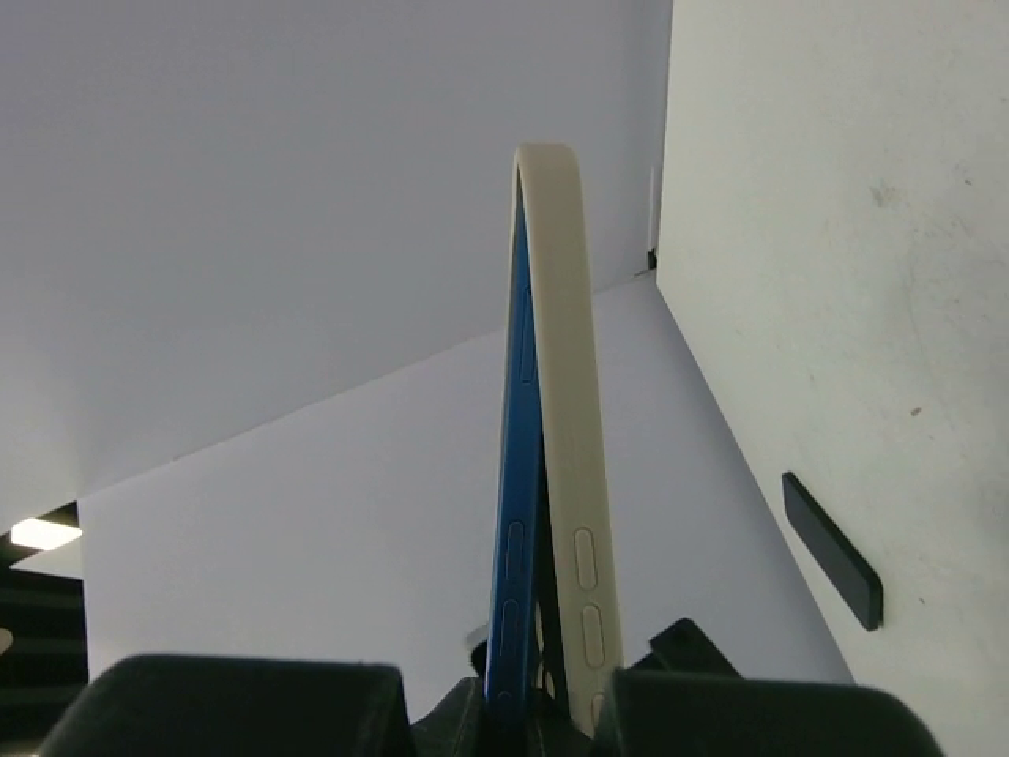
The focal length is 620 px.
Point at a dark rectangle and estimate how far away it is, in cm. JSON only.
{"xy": [853, 576], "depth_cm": 46.3}
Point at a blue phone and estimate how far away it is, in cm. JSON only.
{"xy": [513, 650], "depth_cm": 11.0}
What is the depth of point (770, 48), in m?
0.33
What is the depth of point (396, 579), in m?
0.81
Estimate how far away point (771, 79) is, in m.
0.34
